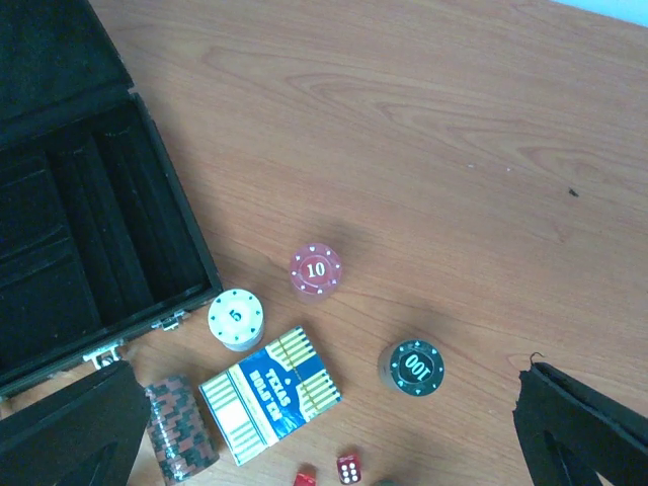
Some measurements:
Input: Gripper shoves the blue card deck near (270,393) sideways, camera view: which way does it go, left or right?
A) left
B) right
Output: A) left
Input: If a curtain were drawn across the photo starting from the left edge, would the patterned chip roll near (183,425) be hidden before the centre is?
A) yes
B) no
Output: A) yes
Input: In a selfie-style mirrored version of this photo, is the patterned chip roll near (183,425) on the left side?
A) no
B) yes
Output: A) no
